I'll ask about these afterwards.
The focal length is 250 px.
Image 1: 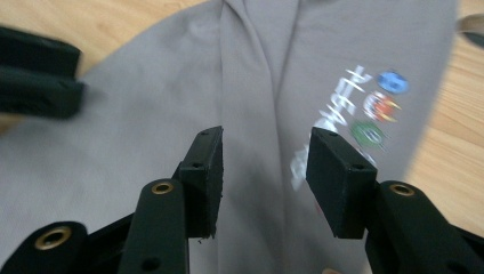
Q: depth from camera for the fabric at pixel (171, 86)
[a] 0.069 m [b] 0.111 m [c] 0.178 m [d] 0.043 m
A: [c] 0.178 m
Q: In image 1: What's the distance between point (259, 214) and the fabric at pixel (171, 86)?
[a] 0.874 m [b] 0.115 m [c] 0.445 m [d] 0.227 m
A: [b] 0.115 m
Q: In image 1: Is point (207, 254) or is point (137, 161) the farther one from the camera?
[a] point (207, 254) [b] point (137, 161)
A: [b] point (137, 161)
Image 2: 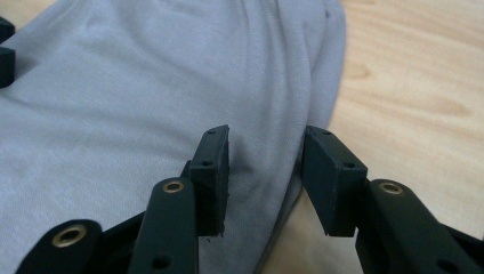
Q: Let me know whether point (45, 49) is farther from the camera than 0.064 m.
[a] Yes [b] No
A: [a] Yes
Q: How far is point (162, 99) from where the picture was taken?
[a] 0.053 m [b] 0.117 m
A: [b] 0.117 m
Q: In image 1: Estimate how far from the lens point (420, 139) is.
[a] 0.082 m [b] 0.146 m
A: [b] 0.146 m
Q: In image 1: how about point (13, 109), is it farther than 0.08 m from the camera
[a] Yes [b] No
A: [a] Yes
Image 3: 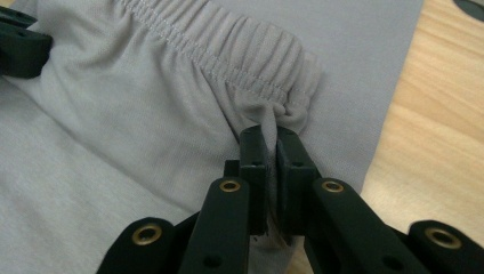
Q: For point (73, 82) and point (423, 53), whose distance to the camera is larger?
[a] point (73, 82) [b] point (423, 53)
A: [b] point (423, 53)
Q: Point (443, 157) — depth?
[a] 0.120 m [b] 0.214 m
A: [a] 0.120 m
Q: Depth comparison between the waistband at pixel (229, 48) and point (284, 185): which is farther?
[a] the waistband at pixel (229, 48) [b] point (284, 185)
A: [a] the waistband at pixel (229, 48)
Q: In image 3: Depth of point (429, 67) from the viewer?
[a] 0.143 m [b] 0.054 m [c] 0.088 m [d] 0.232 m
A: [a] 0.143 m
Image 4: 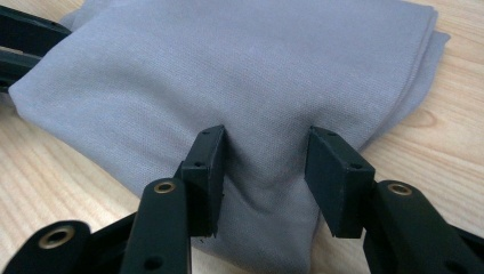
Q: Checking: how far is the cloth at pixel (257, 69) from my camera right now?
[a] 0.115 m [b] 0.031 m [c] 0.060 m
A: [a] 0.115 m
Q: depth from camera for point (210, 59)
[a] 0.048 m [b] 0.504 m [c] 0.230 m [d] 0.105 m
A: [d] 0.105 m
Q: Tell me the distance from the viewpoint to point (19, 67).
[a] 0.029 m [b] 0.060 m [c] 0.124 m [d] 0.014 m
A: [c] 0.124 m
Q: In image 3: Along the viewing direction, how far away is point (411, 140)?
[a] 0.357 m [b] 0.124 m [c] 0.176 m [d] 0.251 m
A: [b] 0.124 m
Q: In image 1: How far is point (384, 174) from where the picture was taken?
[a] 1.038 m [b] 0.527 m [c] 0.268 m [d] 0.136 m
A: [d] 0.136 m
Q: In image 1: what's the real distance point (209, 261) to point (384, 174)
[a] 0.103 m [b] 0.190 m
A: [a] 0.103 m
